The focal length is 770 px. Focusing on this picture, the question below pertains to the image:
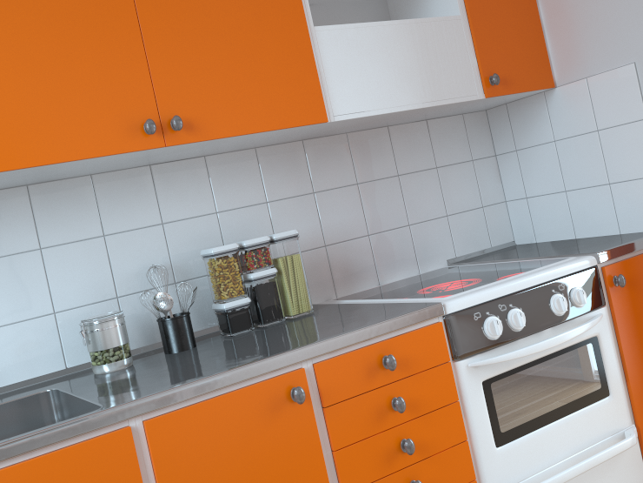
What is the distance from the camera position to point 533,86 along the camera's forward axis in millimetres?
2728

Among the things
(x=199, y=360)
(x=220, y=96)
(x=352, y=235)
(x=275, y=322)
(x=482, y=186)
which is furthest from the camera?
(x=482, y=186)

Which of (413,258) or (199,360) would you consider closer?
(199,360)

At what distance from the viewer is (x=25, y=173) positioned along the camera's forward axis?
1.89m

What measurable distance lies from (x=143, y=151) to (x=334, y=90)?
0.63 m

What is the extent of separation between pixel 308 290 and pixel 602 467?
987 mm

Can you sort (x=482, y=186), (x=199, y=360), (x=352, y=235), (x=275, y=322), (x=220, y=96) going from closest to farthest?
(x=199, y=360) < (x=220, y=96) < (x=275, y=322) < (x=352, y=235) < (x=482, y=186)

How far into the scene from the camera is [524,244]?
3069 mm

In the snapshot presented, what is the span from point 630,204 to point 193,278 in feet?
4.85

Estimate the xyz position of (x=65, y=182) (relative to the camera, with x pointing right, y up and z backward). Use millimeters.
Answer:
(-743, 171, -2193)

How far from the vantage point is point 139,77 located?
1962 mm

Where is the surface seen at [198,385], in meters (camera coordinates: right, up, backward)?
(-0.26, -0.31, -1.65)

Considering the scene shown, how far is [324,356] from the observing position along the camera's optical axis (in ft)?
6.04

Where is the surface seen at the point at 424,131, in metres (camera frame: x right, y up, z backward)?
(0.39, 0.41, -2.92)

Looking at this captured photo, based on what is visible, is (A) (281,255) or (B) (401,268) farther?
(B) (401,268)

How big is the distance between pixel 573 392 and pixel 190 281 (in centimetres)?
117

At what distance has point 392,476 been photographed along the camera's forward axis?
6.23ft

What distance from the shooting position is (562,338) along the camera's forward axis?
2173 mm

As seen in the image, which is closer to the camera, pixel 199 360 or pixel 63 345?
pixel 199 360

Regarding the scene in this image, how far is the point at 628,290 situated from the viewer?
7.93 feet

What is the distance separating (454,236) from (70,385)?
157cm

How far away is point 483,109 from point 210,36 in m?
1.34

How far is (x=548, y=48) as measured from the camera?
9.15 ft
